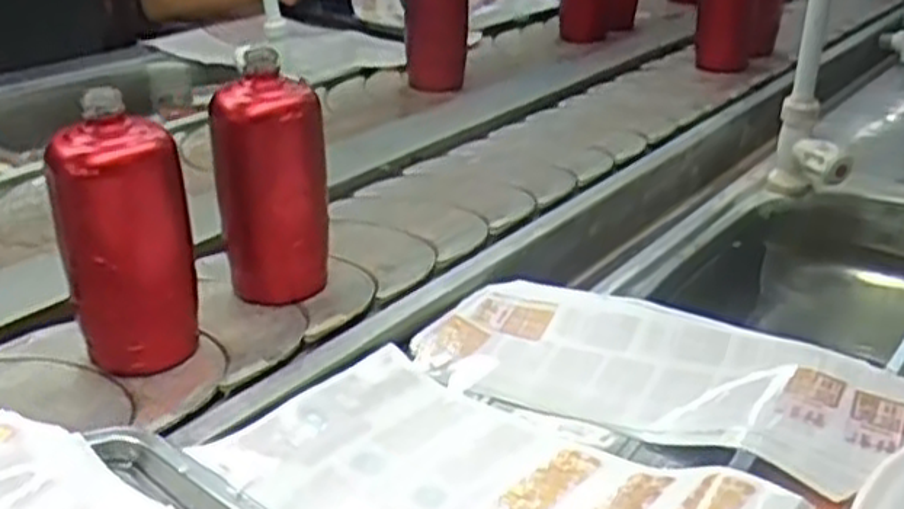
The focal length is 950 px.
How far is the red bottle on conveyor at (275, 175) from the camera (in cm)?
75.1
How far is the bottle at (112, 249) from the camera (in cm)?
64.4
